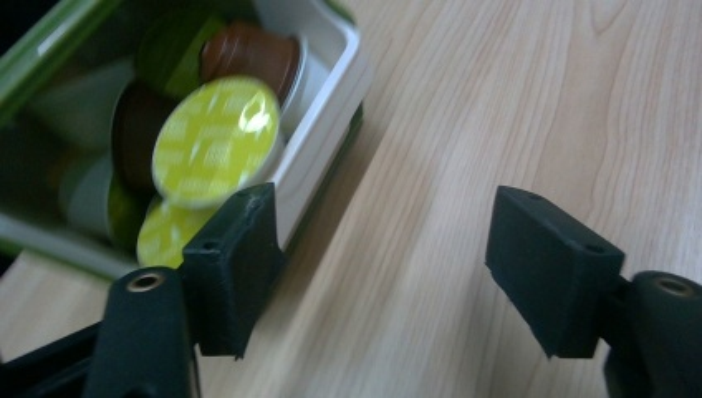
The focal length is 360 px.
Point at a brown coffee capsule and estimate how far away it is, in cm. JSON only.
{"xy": [244, 50], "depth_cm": 15.8}
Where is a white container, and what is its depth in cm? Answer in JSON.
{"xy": [305, 20], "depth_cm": 16.8}
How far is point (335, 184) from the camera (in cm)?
20.8
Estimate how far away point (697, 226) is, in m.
0.117
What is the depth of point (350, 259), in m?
0.176
